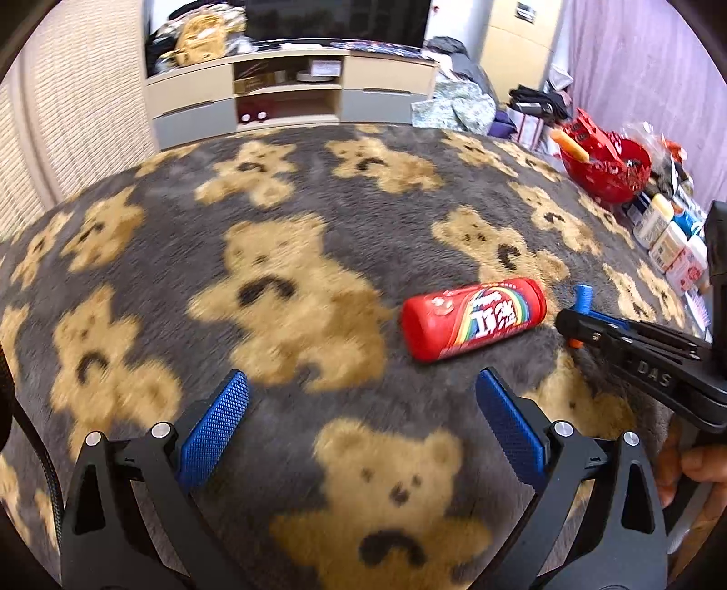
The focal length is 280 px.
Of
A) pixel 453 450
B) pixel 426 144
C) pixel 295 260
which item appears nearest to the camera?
pixel 453 450

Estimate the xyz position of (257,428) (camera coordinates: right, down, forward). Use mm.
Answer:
(-49, 63, 111)

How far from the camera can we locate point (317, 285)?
0.165 m

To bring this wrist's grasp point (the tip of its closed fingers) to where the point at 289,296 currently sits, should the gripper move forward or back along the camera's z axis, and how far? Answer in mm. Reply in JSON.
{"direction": "forward", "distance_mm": 28}

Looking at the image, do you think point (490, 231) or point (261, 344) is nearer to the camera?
point (261, 344)

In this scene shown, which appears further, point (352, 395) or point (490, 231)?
point (490, 231)

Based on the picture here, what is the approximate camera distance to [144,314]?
5.34 inches

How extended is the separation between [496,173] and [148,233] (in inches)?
15.10

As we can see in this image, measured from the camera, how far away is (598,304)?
0.609 ft

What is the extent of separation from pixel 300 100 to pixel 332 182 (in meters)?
1.294

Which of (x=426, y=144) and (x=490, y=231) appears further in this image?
(x=426, y=144)

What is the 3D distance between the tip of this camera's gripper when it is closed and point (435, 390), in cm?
3.9

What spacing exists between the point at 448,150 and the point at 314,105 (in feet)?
3.988

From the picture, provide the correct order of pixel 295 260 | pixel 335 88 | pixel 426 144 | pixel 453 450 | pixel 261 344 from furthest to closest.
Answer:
1. pixel 335 88
2. pixel 426 144
3. pixel 295 260
4. pixel 261 344
5. pixel 453 450

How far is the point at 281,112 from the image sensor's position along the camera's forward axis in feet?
3.809

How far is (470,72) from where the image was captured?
1.224 m

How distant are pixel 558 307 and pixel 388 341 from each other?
0.141 metres

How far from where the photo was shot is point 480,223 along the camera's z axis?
22.5 centimetres

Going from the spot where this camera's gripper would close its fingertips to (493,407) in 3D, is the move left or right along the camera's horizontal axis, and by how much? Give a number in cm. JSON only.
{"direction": "right", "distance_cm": 5.1}

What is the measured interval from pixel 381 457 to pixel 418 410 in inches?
1.15

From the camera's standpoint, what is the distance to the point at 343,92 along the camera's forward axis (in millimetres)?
1080

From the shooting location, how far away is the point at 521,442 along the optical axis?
6.9cm

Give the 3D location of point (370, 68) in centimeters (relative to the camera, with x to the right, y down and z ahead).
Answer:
(3.1, -105.1, 100.6)

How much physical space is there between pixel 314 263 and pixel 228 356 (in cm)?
7.9

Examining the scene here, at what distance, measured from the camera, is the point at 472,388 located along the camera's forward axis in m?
0.135

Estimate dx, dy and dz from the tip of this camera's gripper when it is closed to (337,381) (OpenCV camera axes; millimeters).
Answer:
(-13, 8, 1)

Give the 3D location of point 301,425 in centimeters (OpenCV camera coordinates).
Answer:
(-2.9, 6.1, 11.6)
